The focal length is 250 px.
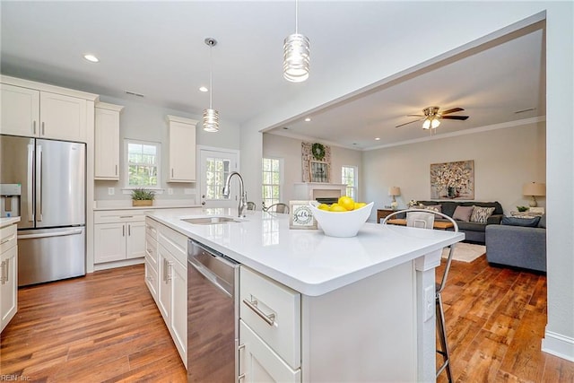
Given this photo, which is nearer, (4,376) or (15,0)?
(4,376)

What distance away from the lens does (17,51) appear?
2662 millimetres

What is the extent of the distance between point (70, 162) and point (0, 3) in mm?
1649

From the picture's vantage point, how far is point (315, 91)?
11.3 ft

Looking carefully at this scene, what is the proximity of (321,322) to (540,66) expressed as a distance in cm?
410

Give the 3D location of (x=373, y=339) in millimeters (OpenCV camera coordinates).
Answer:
(309, 528, 876)

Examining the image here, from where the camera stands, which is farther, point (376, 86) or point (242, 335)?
point (376, 86)

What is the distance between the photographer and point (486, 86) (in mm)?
3477

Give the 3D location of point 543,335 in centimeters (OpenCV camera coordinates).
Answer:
(196, 110, 188)

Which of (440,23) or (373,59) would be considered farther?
(373,59)

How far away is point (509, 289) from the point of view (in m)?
2.73

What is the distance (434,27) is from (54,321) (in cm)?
412

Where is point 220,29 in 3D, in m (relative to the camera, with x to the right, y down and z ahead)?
(-0.63, -1.52, 2.30)

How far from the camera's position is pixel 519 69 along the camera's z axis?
3.00 m

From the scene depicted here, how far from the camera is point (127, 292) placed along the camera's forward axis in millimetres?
2684

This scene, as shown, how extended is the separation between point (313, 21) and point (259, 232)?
1.98 meters

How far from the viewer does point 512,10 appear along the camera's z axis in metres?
1.76

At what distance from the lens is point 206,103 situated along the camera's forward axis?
4211 mm

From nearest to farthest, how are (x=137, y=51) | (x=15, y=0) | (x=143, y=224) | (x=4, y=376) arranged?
(x=4, y=376)
(x=15, y=0)
(x=137, y=51)
(x=143, y=224)

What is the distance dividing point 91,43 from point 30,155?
1.50 meters

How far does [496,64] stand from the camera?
289 centimetres

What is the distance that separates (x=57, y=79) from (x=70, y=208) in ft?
5.77

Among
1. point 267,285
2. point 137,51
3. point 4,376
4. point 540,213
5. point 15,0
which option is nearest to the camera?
point 267,285
